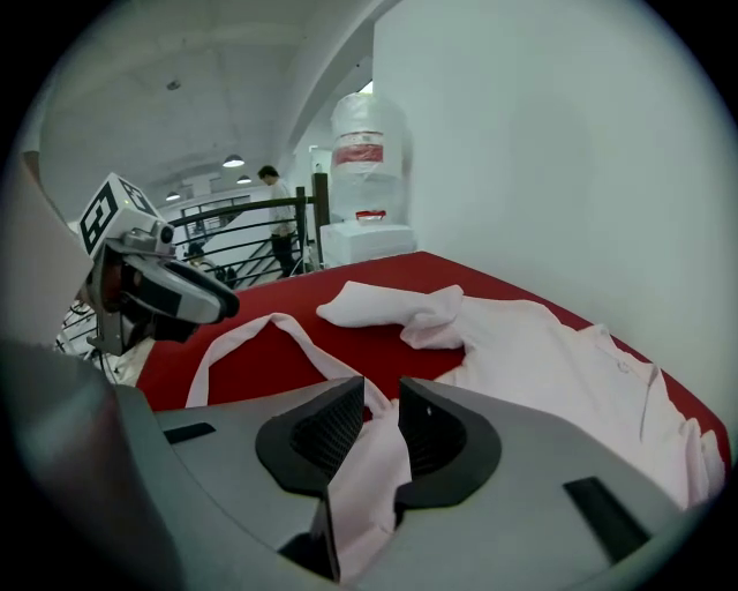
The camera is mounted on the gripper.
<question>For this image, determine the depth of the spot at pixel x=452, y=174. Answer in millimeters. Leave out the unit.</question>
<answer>459</answer>
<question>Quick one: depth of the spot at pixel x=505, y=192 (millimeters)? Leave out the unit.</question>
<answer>353</answer>
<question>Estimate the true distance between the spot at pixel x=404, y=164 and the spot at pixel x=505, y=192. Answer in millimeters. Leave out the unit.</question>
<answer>413</answer>
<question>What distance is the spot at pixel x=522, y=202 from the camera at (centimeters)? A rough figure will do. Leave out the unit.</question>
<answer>33</answer>
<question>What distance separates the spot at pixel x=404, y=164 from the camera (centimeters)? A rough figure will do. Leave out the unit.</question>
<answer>59</answer>
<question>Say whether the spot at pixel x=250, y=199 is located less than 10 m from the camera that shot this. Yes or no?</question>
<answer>Yes</answer>
